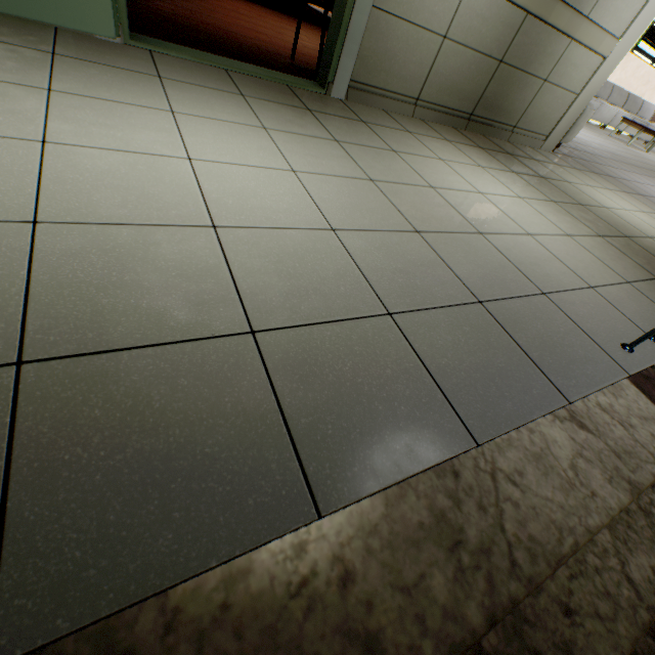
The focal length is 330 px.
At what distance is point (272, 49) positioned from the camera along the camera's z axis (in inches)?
135

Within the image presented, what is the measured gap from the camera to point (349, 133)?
7.80ft

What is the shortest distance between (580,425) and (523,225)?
5.27 ft

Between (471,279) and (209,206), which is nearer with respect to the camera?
(209,206)

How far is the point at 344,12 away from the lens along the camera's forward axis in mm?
2498

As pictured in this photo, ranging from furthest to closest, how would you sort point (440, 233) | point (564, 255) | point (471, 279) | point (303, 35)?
1. point (303, 35)
2. point (564, 255)
3. point (440, 233)
4. point (471, 279)

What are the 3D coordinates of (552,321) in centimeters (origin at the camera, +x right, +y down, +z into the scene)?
(102, -3, 149)

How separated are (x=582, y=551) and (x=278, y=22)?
6538 mm

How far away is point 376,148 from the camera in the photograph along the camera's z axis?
2338mm

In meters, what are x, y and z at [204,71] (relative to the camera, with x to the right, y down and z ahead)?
(-0.86, -1.79, 2.29)

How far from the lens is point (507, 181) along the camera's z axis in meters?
2.86

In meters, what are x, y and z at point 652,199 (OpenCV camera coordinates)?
(4.65, -1.84, 4.69)

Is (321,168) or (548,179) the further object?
(548,179)

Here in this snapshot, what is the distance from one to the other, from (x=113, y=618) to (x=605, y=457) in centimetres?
131

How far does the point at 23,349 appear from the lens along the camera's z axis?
2.32ft

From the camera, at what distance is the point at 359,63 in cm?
281

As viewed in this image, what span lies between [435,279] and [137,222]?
1.15 m

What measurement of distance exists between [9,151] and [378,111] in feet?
9.53

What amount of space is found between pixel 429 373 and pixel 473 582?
0.53 m

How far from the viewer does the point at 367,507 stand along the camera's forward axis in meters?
0.71

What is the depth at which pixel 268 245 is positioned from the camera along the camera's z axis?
1.22 m

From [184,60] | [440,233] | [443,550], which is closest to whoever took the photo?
[443,550]
